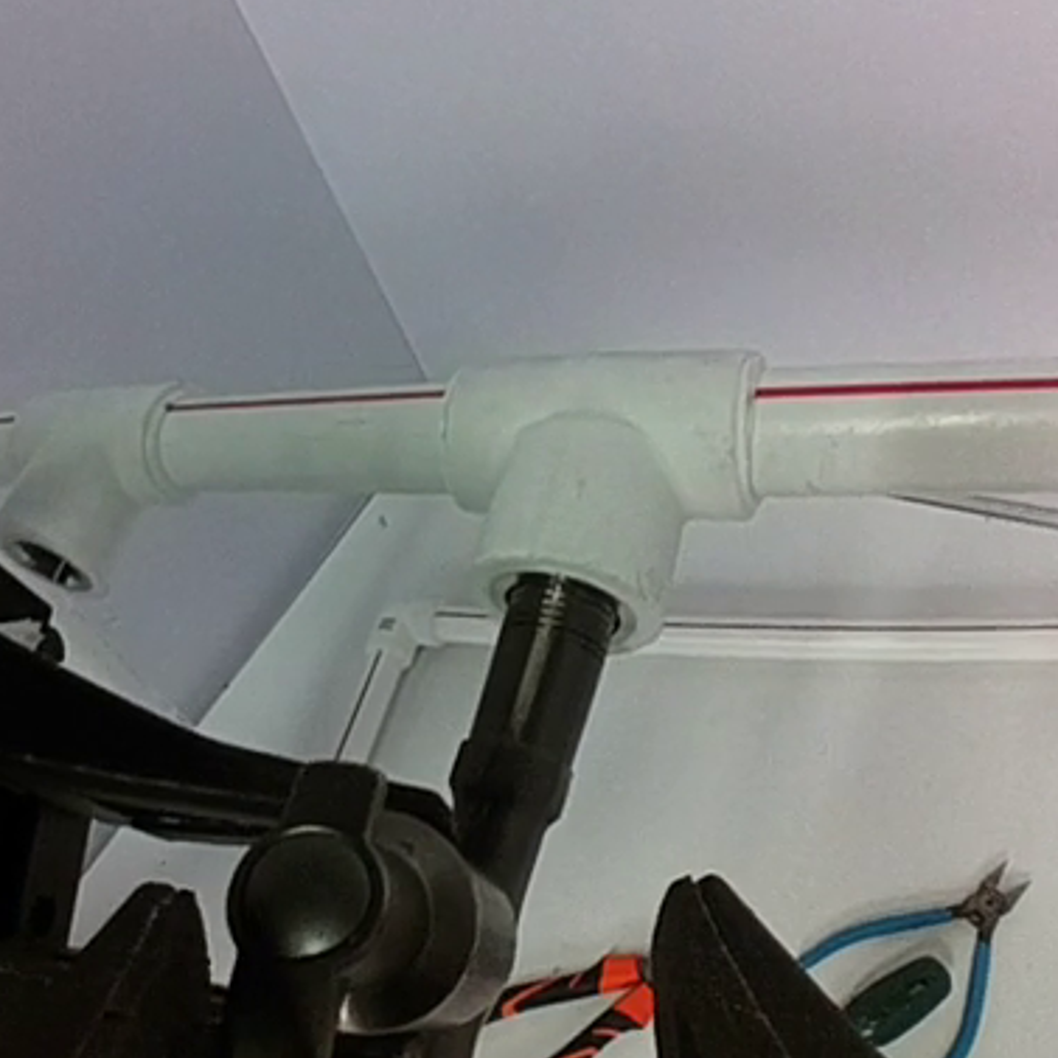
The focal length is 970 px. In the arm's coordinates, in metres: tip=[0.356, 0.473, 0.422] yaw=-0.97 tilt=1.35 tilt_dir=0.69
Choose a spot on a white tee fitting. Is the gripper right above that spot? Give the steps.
White tee fitting: pixel (590, 458)
Where the gripper would land: (446, 943)
Error right in the image ≈ 0.022 m
Error up in the image ≈ 0.093 m
Image right, in the arm's axes = (cos(yaw), sin(yaw)) = (cos(-0.97), sin(-0.97)) = (0.565, -0.825)
Image up, in the arm's axes = (-sin(yaw), cos(yaw)) = (0.825, 0.565)
Move = error right · image right + error up · image up = 0.022 · (0.565, -0.825) + 0.093 · (0.825, 0.565) = (0.089, 0.034) m
Goal = tip + move = (0.356, 0.473) + (0.089, 0.034) = (0.445, 0.507) m
Distance to move = √(0.089² + 0.034²) = 0.095 m
Lined up (within 0.02 m)? 0.095 ≥ 0.02, so no
